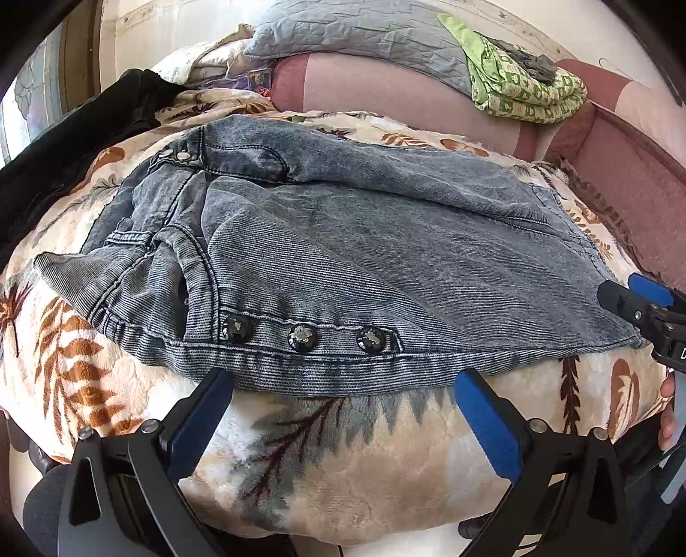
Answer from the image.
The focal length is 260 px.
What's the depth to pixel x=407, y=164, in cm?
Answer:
30.0
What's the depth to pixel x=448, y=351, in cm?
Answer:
12.5
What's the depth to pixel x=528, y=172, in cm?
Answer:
46.7
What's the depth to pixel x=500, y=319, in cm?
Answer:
15.6
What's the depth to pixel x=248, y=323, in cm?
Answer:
11.5
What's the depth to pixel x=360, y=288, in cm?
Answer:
13.7
